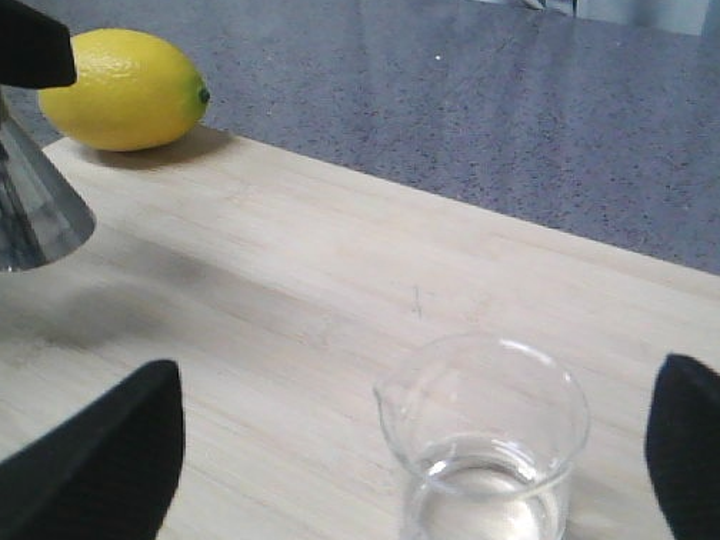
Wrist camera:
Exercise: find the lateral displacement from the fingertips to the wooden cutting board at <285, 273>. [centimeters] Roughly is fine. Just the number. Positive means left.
6
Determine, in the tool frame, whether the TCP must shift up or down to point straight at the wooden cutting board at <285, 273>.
down
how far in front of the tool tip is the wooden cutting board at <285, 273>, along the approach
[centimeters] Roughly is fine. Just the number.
18
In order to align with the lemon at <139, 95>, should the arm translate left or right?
left
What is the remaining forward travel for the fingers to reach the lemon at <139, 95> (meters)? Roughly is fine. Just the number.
0.25
